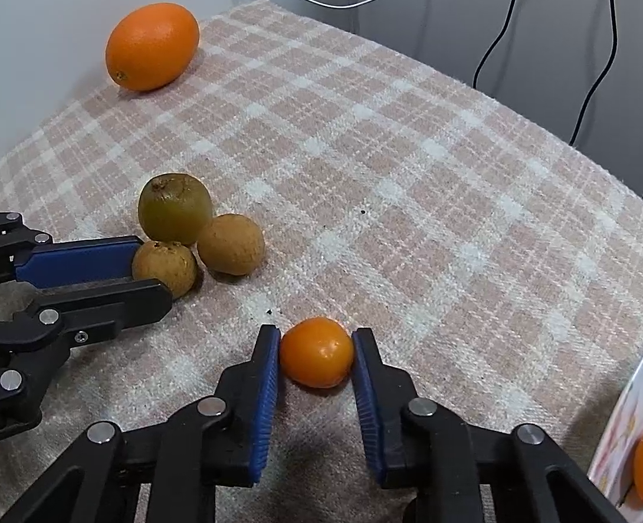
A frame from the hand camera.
Input: camera to the spot at pixel column 83, row 130 distance pls
A: 568 mm
B: 345 mm
C: 210 mm
Output: C
Input: camera to the spot at pixel column 382, row 98 distance pls
A: 201 mm
B: 938 mm
C: 2028 mm
D: 434 mm
Output: A
Input: camera to the spot at pixel column 275, row 170 distance pls
A: 91 mm
B: 176 mm
Output: B
